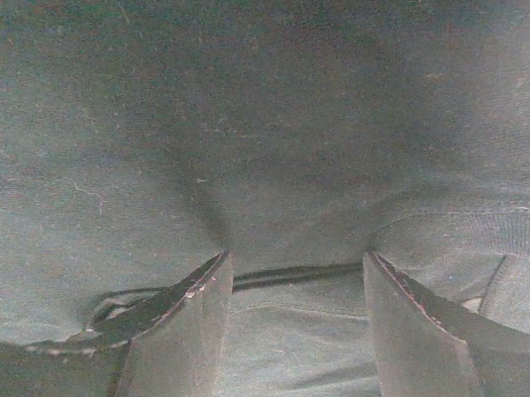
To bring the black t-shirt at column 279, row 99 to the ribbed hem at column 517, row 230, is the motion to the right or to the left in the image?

right

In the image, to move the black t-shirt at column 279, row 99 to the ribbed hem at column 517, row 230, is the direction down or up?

down

